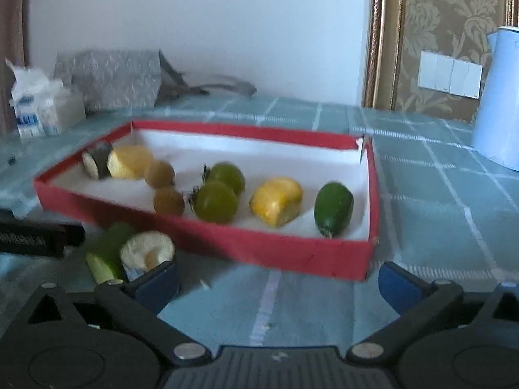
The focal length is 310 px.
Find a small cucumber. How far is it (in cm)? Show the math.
Location: (333, 202)
Opposite edges: (314, 206), (352, 213)
Span in the image = √((352 − 314)² + (213 − 206)²) = 39 px
Real span ≈ 3.0 cm
Depth = focal length × real span ÷ span in the image = 310 × 3.0 ÷ 39 = 23.8 cm
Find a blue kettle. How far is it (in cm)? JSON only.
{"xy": [515, 132], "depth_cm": 37.6}
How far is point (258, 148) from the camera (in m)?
0.364
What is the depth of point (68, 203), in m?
0.229
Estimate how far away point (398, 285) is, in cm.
10.9
